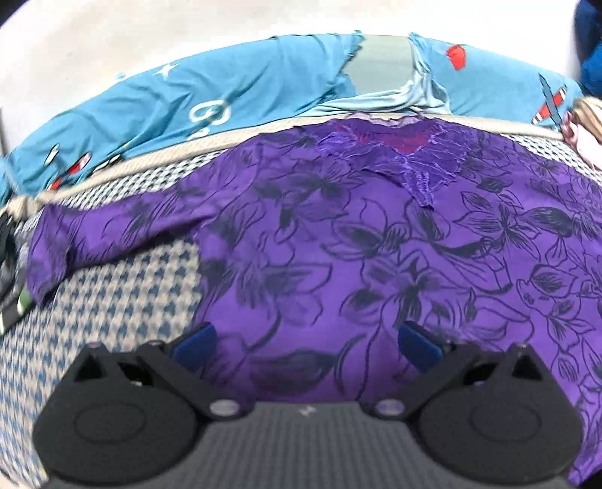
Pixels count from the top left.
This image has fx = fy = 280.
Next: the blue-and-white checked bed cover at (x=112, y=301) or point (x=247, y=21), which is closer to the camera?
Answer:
The nearer one is the blue-and-white checked bed cover at (x=112, y=301).
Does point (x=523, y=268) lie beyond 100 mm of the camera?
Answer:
yep
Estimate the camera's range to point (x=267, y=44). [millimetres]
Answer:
Maybe 379 mm.
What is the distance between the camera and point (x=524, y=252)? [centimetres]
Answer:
Roughly 21.5 cm from the viewpoint.
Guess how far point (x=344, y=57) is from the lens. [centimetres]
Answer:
Somewhere near 38.3 cm.
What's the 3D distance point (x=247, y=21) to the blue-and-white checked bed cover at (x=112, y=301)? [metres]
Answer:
It comes to 0.532 m.
